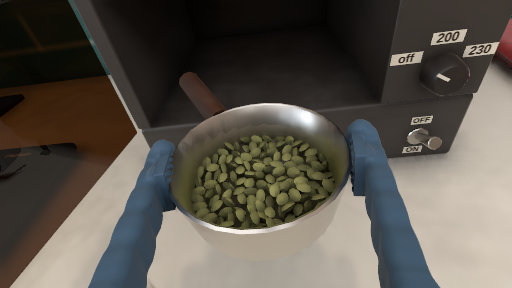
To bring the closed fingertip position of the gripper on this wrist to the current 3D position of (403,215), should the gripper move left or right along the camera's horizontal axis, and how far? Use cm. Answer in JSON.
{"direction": "right", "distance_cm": 5.0}

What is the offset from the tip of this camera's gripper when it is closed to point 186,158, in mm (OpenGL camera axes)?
(-50, -4, -4)

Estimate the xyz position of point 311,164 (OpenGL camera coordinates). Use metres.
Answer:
(0.036, -0.013, -0.175)

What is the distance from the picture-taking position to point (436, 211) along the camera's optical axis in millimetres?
254

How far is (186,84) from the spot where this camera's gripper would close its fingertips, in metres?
0.095

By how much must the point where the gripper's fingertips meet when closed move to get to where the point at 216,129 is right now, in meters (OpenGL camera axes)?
(-0.033, 0.016, -0.023)

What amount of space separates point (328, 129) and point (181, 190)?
0.101 m

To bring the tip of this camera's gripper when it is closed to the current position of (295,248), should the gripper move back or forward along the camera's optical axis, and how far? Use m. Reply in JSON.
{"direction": "back", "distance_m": 0.036}

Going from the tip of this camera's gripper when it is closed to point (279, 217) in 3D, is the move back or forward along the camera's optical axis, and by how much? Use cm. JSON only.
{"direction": "back", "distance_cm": 1.9}

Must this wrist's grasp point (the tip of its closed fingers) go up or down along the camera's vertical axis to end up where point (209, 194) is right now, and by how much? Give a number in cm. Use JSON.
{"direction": "down", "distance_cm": 2.7}

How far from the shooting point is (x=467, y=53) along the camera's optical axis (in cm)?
22.9

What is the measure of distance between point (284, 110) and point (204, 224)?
0.105m

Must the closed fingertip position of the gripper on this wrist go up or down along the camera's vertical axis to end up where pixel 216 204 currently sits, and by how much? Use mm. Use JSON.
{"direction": "down", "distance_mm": 32}

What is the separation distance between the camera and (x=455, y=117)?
272 millimetres

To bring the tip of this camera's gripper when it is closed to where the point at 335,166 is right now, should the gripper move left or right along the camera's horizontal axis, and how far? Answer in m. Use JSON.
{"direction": "right", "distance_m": 0.047}

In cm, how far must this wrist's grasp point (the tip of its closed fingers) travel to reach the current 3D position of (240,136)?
4.0

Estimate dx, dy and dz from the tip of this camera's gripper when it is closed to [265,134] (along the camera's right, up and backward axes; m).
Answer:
(0.004, 0.013, -0.036)

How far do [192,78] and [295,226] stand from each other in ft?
0.515

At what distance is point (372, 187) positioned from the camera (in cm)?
11.5

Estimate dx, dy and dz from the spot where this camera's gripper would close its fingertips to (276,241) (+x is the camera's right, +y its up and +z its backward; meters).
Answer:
(0.007, -0.041, 0.049)
